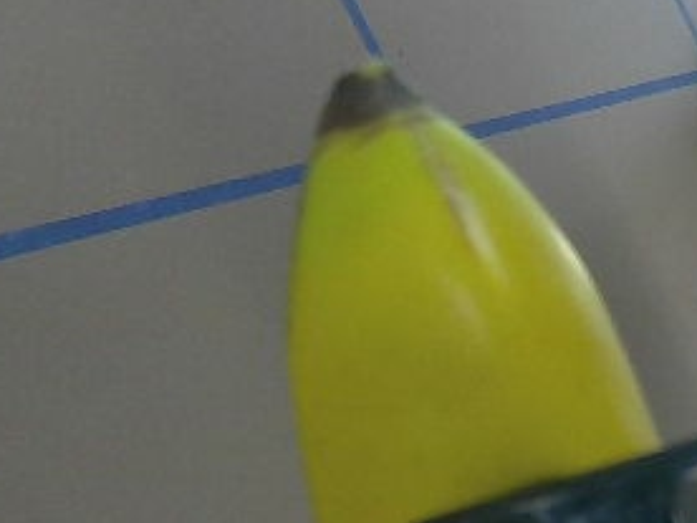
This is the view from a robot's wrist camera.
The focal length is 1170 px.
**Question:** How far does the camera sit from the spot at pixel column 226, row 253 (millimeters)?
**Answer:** It's about 573 mm away.

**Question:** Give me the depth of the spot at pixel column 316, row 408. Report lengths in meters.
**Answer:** Looks like 0.135 m.

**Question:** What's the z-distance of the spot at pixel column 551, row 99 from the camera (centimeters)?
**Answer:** The camera is 80.6 cm from the spot at pixel column 551, row 99.

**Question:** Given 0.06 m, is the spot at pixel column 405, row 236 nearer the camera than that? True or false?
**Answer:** False.

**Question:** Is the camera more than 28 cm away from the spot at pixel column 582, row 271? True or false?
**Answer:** False.

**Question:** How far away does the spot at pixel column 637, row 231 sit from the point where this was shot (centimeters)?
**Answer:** I'd say 80.7 cm.

